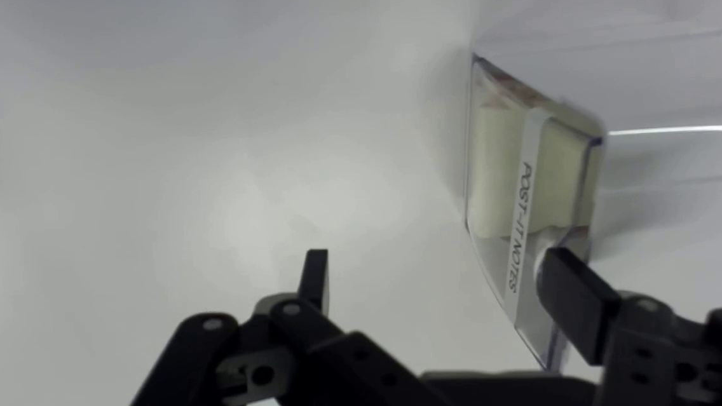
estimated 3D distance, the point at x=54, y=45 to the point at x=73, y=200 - 9.0 centimetres
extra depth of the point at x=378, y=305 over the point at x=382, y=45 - 9.3 centimetres
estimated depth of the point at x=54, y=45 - 22.9 centimetres
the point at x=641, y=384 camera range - 8.5 centimetres
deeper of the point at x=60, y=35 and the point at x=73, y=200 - the point at x=73, y=200
